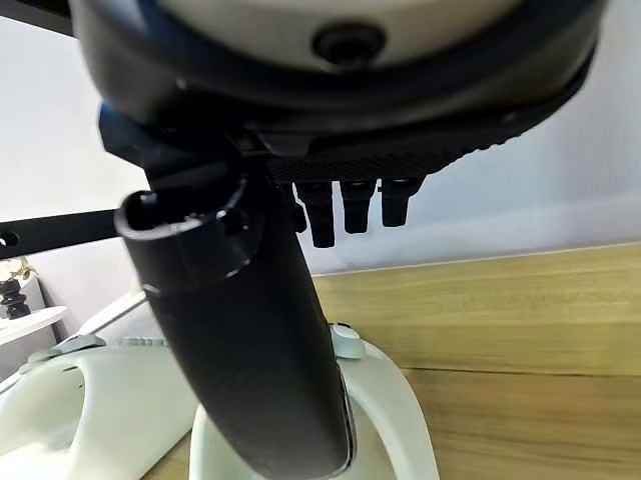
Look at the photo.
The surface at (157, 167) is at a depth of 5.8 centimetres.
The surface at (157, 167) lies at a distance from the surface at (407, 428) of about 12.0 centimetres.
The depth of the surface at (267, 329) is 6.1 centimetres.
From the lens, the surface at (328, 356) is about 7.3 centimetres away.
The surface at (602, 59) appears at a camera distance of 16.3 centimetres.
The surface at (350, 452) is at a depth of 8.8 centimetres.
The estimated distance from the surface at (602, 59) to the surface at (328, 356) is 21.9 centimetres.
